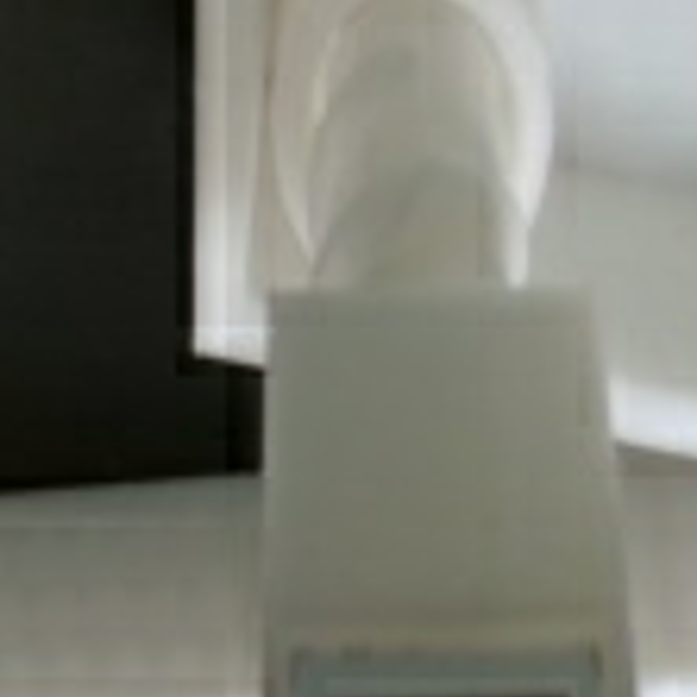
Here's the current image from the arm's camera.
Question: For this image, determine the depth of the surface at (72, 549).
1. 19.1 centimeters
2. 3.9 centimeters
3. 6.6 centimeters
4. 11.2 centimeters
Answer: 1

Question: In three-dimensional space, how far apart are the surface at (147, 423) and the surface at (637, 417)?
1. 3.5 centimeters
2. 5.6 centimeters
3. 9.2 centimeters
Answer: 3

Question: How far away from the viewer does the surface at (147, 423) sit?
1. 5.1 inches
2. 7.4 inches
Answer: 2

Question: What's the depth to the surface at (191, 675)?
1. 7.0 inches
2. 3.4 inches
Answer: 1

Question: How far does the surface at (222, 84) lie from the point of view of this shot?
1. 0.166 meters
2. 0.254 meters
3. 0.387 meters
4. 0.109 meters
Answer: 4

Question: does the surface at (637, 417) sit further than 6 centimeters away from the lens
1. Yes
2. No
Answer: 1

